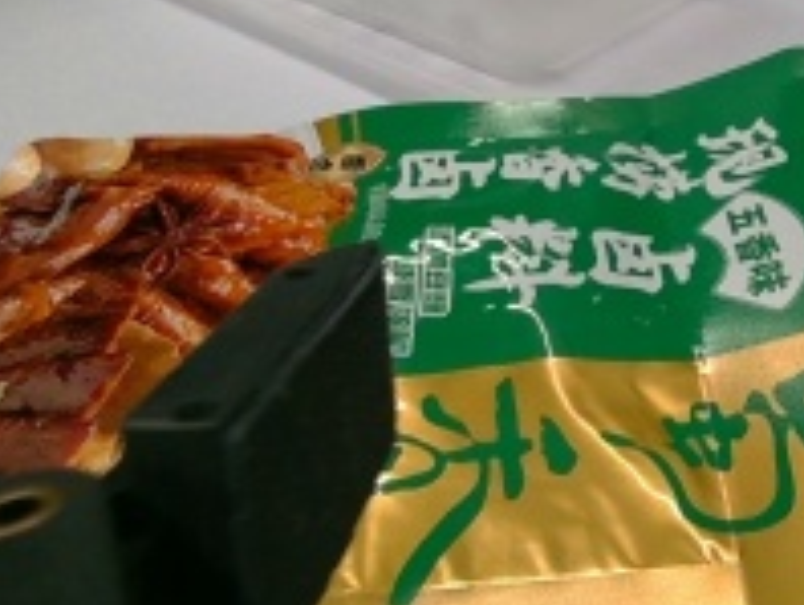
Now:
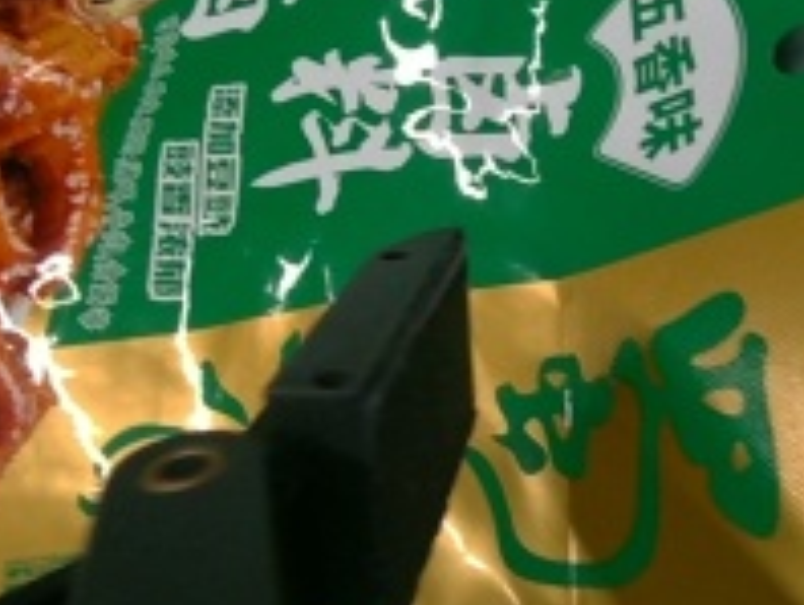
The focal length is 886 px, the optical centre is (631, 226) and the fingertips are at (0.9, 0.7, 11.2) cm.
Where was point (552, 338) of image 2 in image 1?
[699, 391]
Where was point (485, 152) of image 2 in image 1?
[635, 285]
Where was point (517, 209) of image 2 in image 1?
[663, 318]
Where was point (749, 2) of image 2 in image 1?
out of view
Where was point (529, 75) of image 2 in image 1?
[657, 247]
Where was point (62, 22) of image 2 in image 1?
[285, 179]
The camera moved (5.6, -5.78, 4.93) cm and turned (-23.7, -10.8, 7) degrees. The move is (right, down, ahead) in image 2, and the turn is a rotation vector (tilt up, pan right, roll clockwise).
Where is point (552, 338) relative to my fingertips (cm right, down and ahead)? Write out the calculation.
Same point in image 1: (699, 391)
Lens distortion: small
Corrected for the turn = (699, 391) rotated by (23.7, 10.8, -7) degrees = (873, -3)
Disparity in y = -3 − 338 = -341 px
Pixels from centre = -3 − 226 = -229 px
Depth = (focal length × move down − pixels from centre × move ahead) / disparity = (886 × (-5.78) − (-229) × 4.93) / (-341) = (-5121.08 − (-1128.97)) / (-341) = -3992.11 / (-341) = 11.7 cm
Right of the camera = (x − centre x) × depth / focal length = (552 − 631) × 11.7 / 886 = -1.0 cm
Down from the camera = (y − centre y) × depth / focal length = (338 − 226) × 11.7 / 886 = 1.5 cm
From the fingertips = (right, down, depth) − fingertips = (-1.0, 1.5, 11.7) − (0.9, 0.7, 11.2) = (-1.9, 0.8, 0.5) cm
Is that point where the fingertips would close? yes
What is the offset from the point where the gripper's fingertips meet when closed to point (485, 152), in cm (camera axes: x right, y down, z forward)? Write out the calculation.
Same point in image 1: (635, 285)
Lens distortion: small
Corrected for the turn = (635, 285) rotated by (23.7, 10.8, -7) degrees = (796, -110)
Disparity in x = 796 − 485 = 311 px
Pixels from centre = 796 − 631 = 165 px
Depth = (focal length × move right − pixels from centre × move ahead) / disparity = (886 × 5.6 − 165 × 4.93) / 311 = (4961.6 − 813.45) / 311 = 4148.15 / 311 = 13.3 cm
Right of the camera = (x − centre x) × depth / focal length = (485 − 631) × 13.3 / 886 = -2.2 cm
Down from the camera = (y − centre y) × depth / focal length = (152 − 226) × 13.3 / 886 = -1.1 cm
From the fingertips = (right, down, depth) − fingertips = (-2.2, -1.1, 13.3) − (0.9, 0.7, 11.2) = (-3.1, -1.8, 2.1) cm
Is that point where the fingertips would close? no
